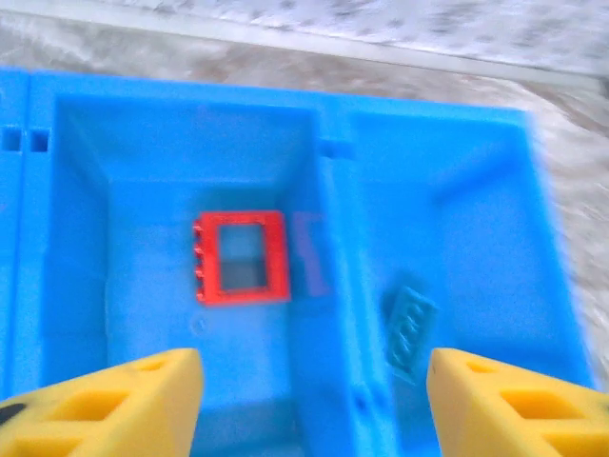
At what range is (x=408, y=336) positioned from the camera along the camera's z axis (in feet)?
0.963

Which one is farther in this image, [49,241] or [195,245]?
[195,245]

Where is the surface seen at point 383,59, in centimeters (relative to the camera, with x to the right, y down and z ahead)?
(7.8, -17.8, 39.1)

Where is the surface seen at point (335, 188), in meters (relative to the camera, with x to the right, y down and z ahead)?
(0.014, -0.022, 0.207)

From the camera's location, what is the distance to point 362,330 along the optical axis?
19.0 centimetres

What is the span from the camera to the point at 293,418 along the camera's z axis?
27.1cm

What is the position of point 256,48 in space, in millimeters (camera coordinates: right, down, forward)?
(-50, -171, 351)

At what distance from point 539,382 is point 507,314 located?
0.785ft

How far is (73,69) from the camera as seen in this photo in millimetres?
293

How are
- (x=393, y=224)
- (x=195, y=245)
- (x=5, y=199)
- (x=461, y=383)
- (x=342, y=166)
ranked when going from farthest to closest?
(x=393, y=224)
(x=195, y=245)
(x=342, y=166)
(x=5, y=199)
(x=461, y=383)

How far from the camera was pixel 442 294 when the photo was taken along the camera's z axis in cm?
33.3

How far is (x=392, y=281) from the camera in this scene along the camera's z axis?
323 millimetres

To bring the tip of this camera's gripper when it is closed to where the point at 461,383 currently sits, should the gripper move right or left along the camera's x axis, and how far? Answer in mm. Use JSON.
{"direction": "right", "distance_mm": 29}

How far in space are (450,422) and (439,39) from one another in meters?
0.432

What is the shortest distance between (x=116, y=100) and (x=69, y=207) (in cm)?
5.9

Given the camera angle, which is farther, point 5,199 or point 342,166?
point 342,166

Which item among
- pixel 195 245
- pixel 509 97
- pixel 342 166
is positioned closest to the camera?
pixel 342 166

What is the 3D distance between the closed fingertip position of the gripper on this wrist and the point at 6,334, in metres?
0.133

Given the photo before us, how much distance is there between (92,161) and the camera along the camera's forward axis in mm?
227

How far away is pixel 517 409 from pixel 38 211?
18.5cm

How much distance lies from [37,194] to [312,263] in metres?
0.142

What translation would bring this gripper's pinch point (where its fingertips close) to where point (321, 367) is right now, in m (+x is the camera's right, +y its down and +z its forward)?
(0.006, 0.046, 0.126)

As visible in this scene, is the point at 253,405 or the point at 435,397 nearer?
the point at 435,397

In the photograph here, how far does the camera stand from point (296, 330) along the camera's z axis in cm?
26.5

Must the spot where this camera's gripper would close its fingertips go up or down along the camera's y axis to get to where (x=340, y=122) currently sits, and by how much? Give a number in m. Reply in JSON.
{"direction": "up", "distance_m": 0.097}

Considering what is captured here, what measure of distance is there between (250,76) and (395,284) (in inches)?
8.89

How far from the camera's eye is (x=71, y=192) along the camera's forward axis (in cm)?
19.1
